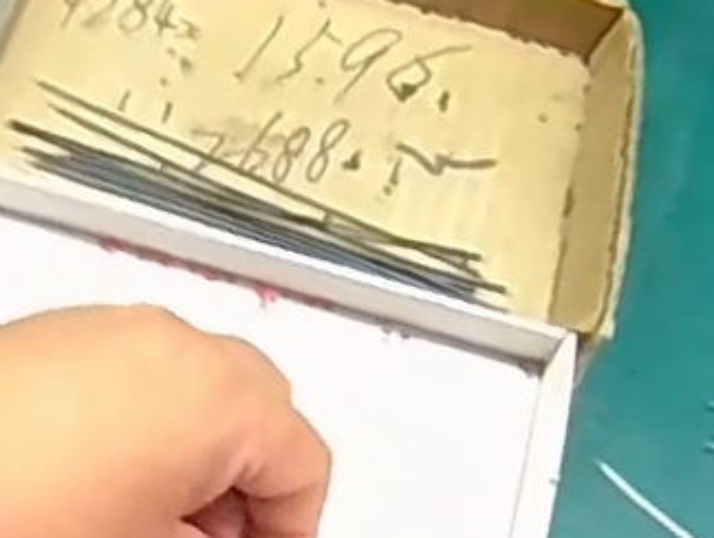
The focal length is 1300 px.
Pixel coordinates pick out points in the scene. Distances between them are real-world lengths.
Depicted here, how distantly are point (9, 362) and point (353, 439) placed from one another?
0.122 meters

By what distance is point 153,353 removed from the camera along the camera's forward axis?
267mm

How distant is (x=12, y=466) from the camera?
240 millimetres

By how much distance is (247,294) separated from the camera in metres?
0.367

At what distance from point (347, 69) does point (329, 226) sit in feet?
0.182

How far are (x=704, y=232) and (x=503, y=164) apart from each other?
64 mm

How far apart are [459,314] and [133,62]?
0.408 feet

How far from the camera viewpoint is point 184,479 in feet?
0.866

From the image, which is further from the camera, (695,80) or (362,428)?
(695,80)

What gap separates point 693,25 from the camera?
43.0 cm

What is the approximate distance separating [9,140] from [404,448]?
0.145 metres

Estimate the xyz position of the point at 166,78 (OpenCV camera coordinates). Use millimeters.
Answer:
(-58, -58, 391)

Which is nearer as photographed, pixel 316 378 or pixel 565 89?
pixel 316 378

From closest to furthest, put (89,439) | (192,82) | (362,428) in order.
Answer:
(89,439) → (362,428) → (192,82)

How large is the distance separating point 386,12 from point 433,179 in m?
0.061

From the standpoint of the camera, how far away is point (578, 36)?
41.0 centimetres

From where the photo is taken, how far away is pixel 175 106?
15.26 inches

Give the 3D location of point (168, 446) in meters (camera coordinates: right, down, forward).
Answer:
(-0.038, 0.036, 0.258)

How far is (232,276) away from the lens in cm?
36.7

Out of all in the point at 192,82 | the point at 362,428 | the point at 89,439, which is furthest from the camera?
the point at 192,82

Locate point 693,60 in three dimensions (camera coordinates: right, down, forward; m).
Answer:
(0.106, -0.066, 0.424)

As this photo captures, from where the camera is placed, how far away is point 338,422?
1.167ft

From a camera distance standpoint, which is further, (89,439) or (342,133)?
(342,133)
